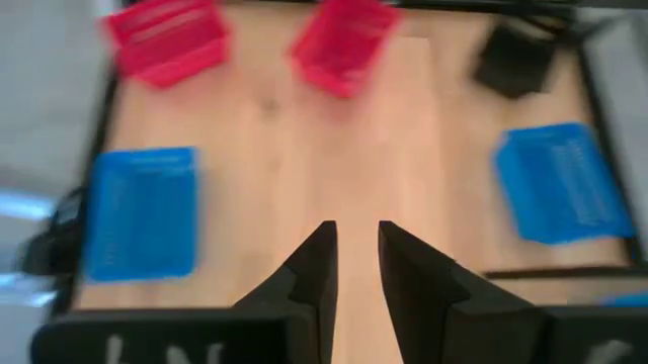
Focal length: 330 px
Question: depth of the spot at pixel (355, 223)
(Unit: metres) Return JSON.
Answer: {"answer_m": 0.446}

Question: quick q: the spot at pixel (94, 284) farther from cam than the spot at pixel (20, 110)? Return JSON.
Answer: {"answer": false}

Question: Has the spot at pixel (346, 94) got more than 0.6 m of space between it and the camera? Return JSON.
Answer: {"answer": false}

